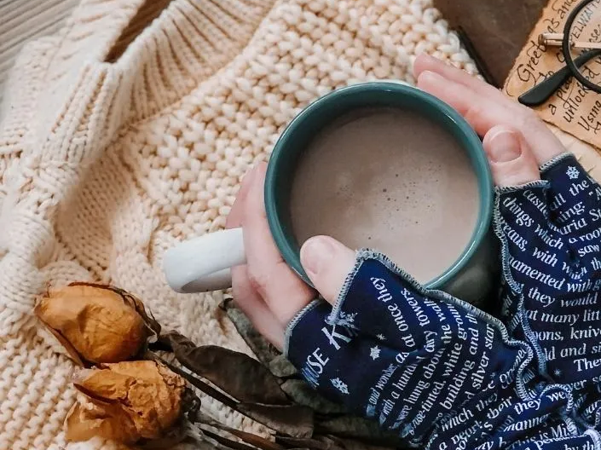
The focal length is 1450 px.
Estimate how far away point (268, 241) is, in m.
0.60
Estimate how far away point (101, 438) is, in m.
0.61
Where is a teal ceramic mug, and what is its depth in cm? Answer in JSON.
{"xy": [285, 158], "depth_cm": 59.4}
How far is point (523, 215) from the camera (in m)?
0.62
